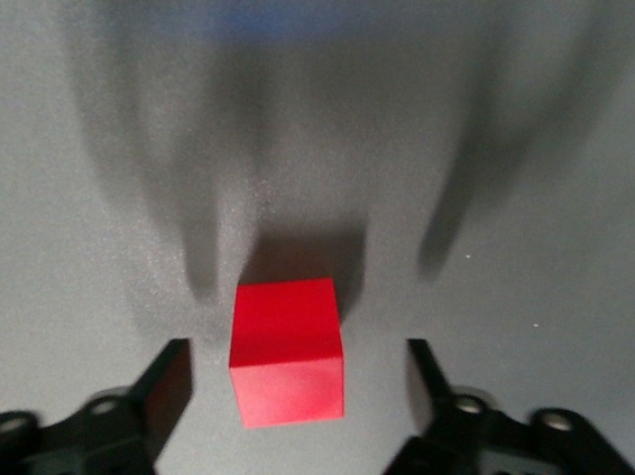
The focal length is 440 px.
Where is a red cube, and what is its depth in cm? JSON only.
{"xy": [286, 345], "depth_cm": 13.4}
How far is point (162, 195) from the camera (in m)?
0.136
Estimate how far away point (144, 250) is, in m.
0.147
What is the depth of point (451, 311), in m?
0.175
